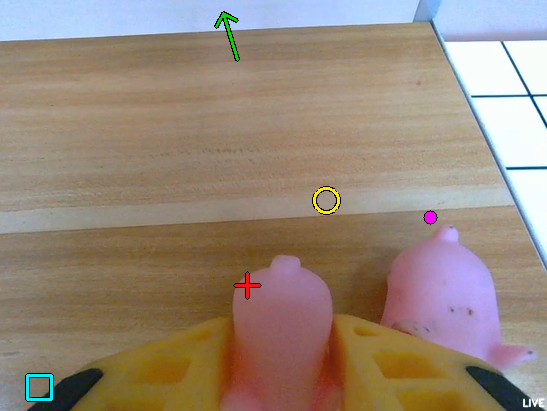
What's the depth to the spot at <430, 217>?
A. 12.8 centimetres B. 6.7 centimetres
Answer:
A. 12.8 centimetres
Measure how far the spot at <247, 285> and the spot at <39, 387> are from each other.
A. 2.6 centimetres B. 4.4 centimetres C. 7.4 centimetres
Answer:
C. 7.4 centimetres
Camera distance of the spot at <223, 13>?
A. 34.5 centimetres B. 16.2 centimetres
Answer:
A. 34.5 centimetres
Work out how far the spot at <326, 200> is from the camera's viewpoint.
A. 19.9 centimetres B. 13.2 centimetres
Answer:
B. 13.2 centimetres
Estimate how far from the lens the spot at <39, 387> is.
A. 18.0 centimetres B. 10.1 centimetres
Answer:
B. 10.1 centimetres
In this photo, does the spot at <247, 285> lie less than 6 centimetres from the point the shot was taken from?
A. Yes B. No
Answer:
B. No
